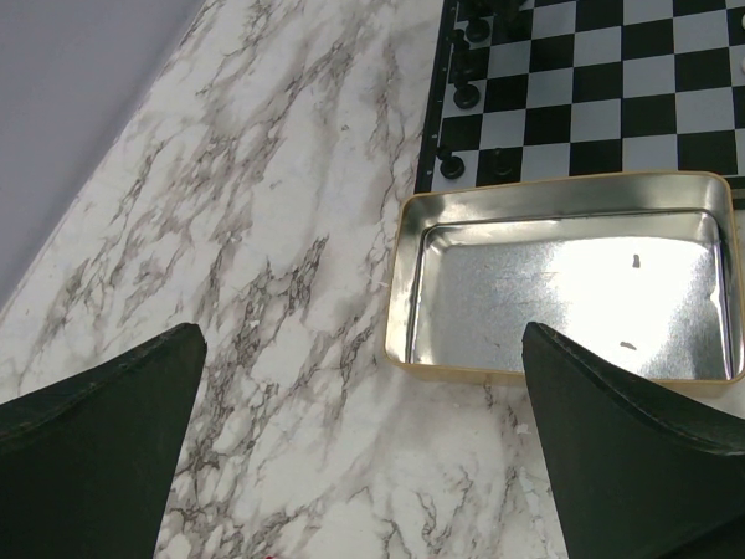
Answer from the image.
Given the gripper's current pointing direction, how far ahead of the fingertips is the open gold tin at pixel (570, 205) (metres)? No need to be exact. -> 0.17
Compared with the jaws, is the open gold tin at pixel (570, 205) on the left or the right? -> right
